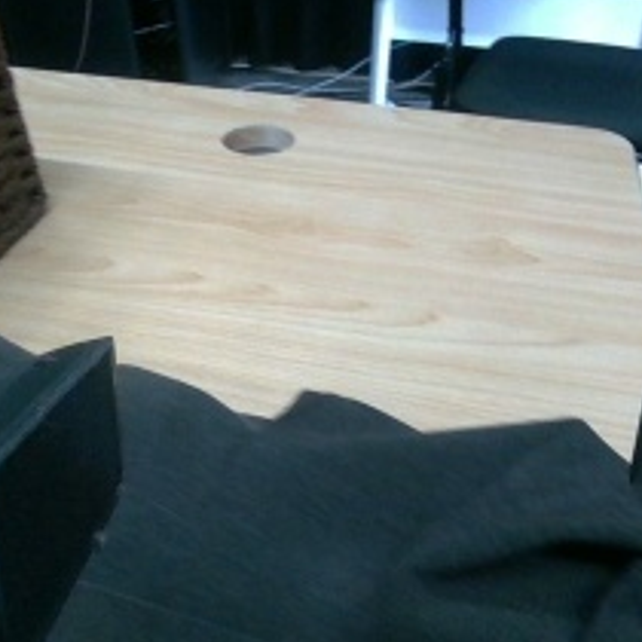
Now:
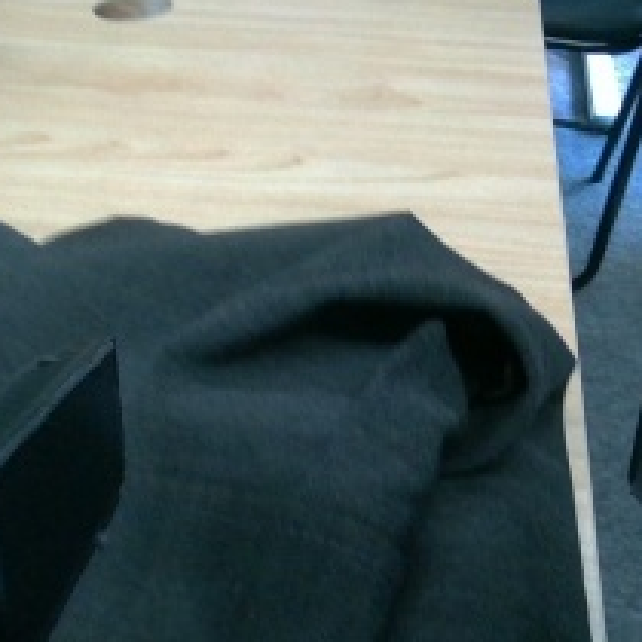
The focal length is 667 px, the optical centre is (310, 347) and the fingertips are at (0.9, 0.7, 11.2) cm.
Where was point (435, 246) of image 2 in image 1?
[613, 461]
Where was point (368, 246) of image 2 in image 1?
[557, 459]
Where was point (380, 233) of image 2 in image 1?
[563, 445]
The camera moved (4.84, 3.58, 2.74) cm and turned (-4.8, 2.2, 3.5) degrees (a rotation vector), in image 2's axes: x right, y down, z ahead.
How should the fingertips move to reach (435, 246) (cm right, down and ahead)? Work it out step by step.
In image 1: (613, 461)
Lens distortion: small
Corrected for the turn = (613, 461) rotated by (4.8, -2.2, -3.5) degrees = (584, 385)
Shift in x = 584 − 435 = 149 px
Pixels from centre = 584 − 310 = 274 px
Depth = (focal length × move right − pixels from centre × move ahead) / shift = (667 × 4.84 − 274 × 2.74) / 149 = (3228.28 − 750.76) / 149 = 2477.52 / 149 = 16.6 cm
Right of the camera = (x − centre x) × depth / focal length = (435 − 310) × 16.6 / 667 = 3.1 cm
Down from the camera = (y − centre y) × depth / focal length = (246 − 347) × 16.6 / 667 = -2.5 cm
From the fingertips = (right, down, depth) − fingertips = (3.1, -2.5, 16.6) − (0.9, 0.7, 11.2) = (2.2, -3.2, 5.4) cm
Between the fingers? no
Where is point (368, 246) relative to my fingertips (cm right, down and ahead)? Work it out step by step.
In image 1: (557, 459)
Lens distortion: small
Corrected for the turn = (557, 459) rotated by (4.8, -2.2, -3.5) degrees = (531, 387)
Shift in x = 531 − 368 = 163 px
Pixels from centre = 531 − 310 = 221 px
Depth = (focal length × move right − pixels from centre × move ahead) / shift = (667 × 4.84 − 221 × 2.74) / 163 = (3228.28 − 605.54) / 163 = 2622.74 / 163 = 16.1 cm
Right of the camera = (x − centre x) × depth / focal length = (368 − 310) × 16.1 / 667 = 1.4 cm
Down from the camera = (y − centre y) × depth / focal length = (246 − 347) × 16.1 / 667 = -2.4 cm
From the fingertips = (right, down, depth) − fingertips = (1.4, -2.4, 16.1) − (0.9, 0.7, 11.2) = (0.5, -3.1, 4.9) cm
Between the fingers? no
